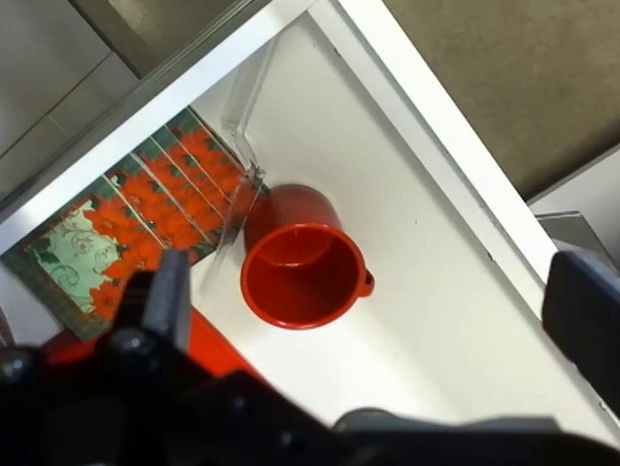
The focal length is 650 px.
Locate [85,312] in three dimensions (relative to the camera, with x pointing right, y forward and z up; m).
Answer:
(-0.199, 0.565, -0.070)

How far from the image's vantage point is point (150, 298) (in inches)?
5.21

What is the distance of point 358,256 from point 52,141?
1.444 ft

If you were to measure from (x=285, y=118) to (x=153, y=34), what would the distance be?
0.781 meters

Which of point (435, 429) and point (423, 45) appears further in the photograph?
point (423, 45)

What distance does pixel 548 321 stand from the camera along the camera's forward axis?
169 mm

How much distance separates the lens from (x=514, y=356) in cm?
62.6

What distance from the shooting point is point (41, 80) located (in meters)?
0.801

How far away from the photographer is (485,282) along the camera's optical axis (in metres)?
0.589

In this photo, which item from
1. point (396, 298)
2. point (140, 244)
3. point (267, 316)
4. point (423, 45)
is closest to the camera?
point (267, 316)

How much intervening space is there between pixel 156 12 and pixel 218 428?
120.0cm

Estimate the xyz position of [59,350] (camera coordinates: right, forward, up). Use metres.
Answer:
(-0.229, 0.582, -0.108)

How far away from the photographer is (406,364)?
0.623m

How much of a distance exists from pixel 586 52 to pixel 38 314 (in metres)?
1.098

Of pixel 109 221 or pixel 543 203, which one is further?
pixel 543 203

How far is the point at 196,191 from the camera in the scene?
1.723 feet

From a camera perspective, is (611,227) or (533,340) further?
(611,227)

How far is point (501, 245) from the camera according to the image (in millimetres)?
449

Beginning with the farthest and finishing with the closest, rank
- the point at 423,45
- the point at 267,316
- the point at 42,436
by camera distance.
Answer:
the point at 423,45 → the point at 267,316 → the point at 42,436

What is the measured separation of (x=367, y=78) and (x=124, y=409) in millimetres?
331

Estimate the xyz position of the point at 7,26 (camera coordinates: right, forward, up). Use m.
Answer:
(-0.395, 0.806, 0.270)

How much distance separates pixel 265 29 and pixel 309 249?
21.3cm

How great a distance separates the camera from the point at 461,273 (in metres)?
0.583
